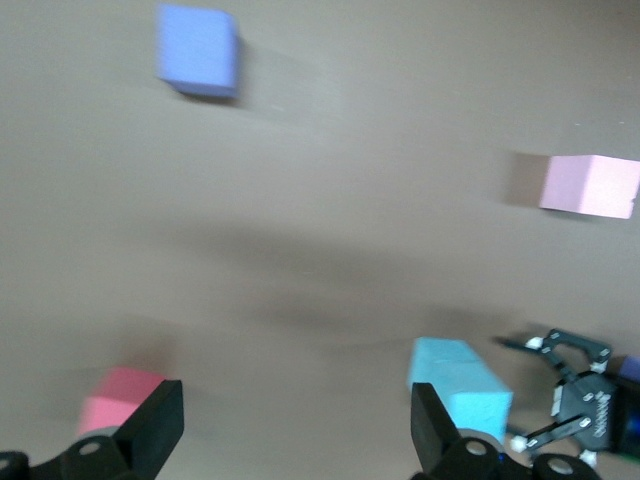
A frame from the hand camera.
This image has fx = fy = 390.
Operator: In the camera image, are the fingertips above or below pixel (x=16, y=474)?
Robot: Above
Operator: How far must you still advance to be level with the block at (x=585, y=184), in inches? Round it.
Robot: 9 inches
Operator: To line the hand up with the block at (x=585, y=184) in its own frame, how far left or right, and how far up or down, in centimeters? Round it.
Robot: Right by 28 centimeters, up by 10 centimeters
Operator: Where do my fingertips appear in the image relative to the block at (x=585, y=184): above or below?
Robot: Below
